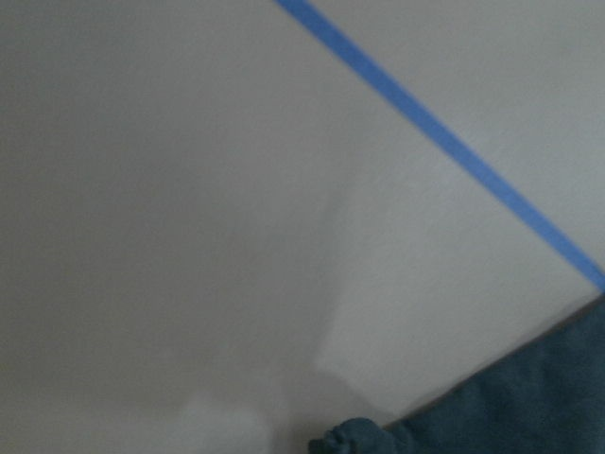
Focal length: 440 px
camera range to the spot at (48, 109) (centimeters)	15
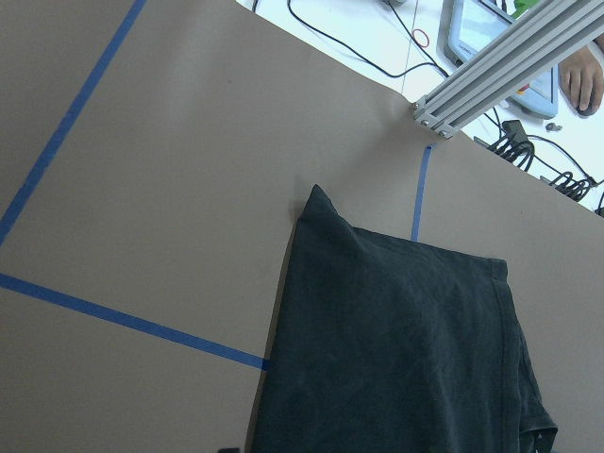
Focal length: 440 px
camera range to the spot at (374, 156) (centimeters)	56
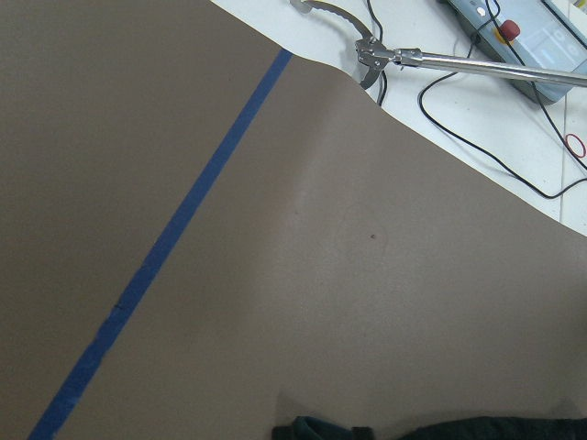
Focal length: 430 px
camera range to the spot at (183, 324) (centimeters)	23
